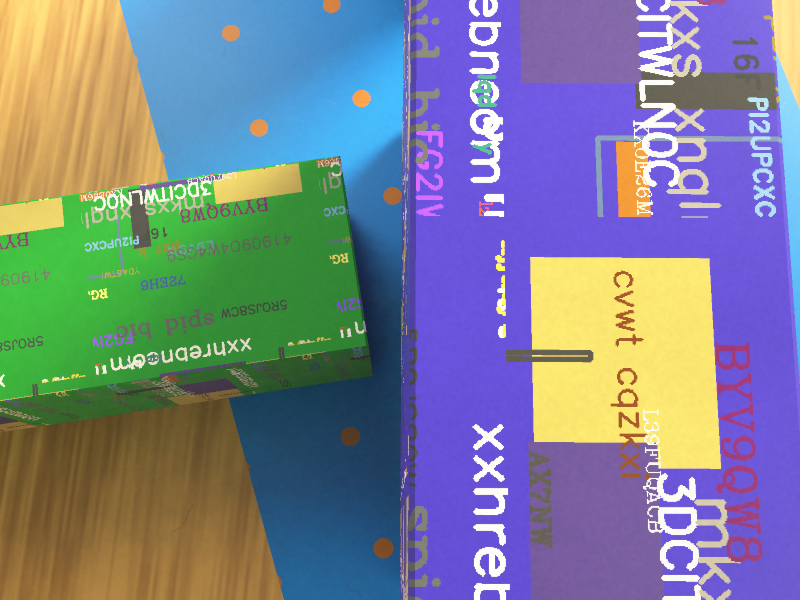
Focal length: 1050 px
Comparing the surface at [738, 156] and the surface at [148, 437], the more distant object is the surface at [148, 437].
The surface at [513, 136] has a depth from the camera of 14.3 centimetres.
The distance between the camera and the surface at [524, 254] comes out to 14.0 centimetres.
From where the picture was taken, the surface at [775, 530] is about 13.2 centimetres away.
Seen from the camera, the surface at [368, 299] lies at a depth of 43.8 centimetres.
